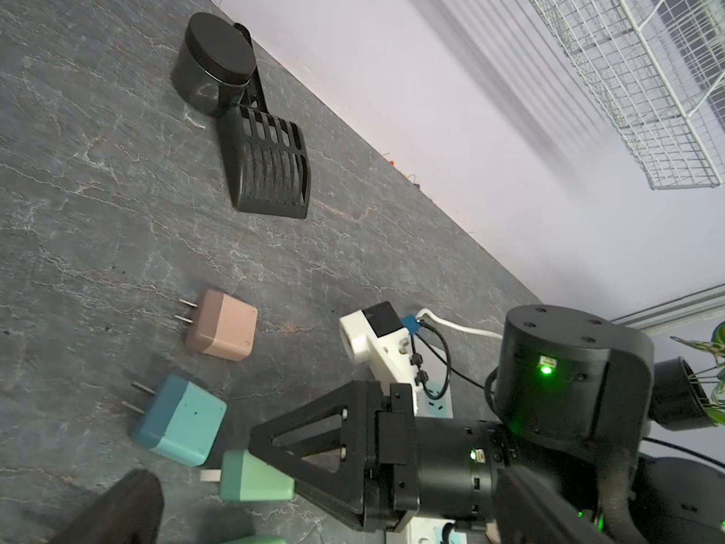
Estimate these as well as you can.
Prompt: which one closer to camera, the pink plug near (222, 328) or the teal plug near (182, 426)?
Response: teal plug

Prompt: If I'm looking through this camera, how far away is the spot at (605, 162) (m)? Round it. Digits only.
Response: 0.62

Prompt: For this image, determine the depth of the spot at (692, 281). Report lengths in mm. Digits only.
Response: 773

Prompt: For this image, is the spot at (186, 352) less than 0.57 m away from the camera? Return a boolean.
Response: true

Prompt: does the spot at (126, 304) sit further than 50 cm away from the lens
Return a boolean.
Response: false

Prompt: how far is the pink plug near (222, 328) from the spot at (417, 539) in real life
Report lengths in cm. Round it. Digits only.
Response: 22

